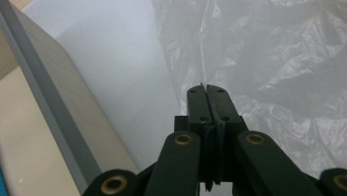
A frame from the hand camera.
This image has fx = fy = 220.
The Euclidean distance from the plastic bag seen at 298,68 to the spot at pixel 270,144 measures 13 cm.
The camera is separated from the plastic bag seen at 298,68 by 17 cm.
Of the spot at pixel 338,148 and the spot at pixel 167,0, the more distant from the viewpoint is the spot at pixel 167,0.
